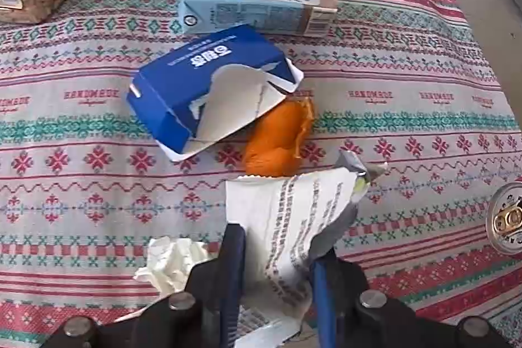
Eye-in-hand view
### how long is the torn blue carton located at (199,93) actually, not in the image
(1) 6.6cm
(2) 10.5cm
2

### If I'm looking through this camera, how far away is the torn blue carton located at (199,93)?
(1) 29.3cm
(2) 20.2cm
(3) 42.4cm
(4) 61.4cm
2

